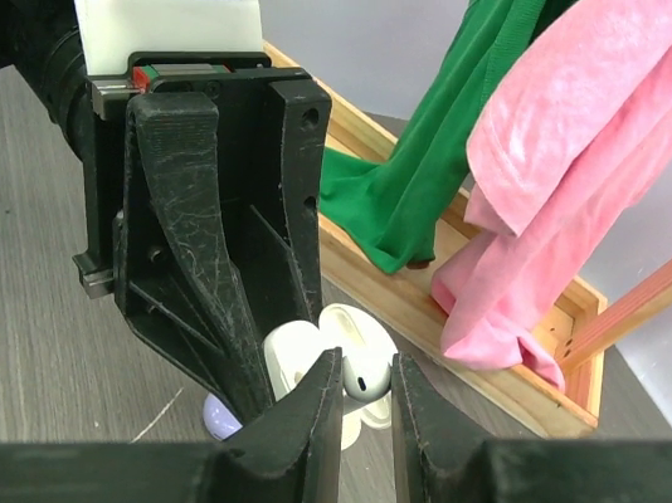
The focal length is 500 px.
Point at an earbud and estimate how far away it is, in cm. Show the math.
Pixel: (365, 367)
Endpoints: (366, 351), (366, 403)
Span in the image = 403 - 351 = 52 px
Actual span ≈ 1.5 cm
Distance = focal length · actual span / span in the image = 500 · 1.5 / 52 = 14.4 cm
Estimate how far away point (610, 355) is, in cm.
66.2
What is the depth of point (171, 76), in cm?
14.1
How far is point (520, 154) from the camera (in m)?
0.250
